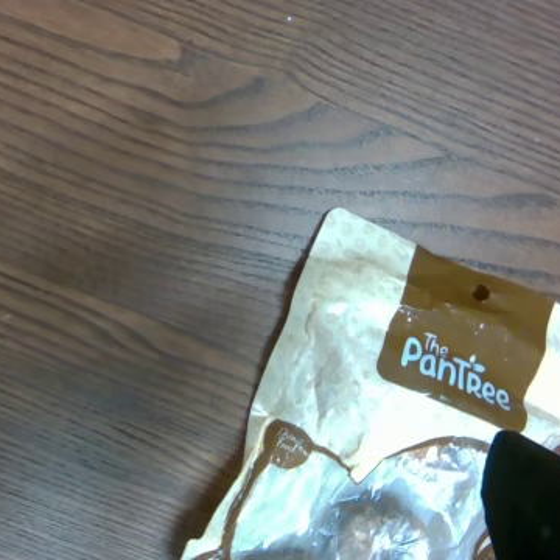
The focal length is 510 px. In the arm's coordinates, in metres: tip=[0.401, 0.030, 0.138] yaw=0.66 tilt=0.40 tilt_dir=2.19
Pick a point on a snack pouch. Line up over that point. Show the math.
Snack pouch: at (428, 357)
Where the gripper would land: (202, 334)
Error right in the image ≈ 0.097 m
Error up in the image ≈ -0.006 m
Image right, in the arm's axes = (cos(yaw), sin(yaw)) = (cos(0.66), sin(0.66)) = (0.790, 0.613)
Image up, in the arm's axes = (-sin(yaw), cos(yaw)) = (-0.613, 0.790)
Move = error right × image right + error up × image up = 0.097 × (0.790, 0.613) + (-0.006) × (-0.613, 0.790) = (0.080, 0.055) m
Goal = tip + move = (0.401, 0.030) + (0.080, 0.055) = (0.481, 0.085) m
Length of the move = √(0.080² + 0.055²) = 0.097 m
Lined up before moving (within 0.02 m)? 0.097 ≥ 0.02, so no
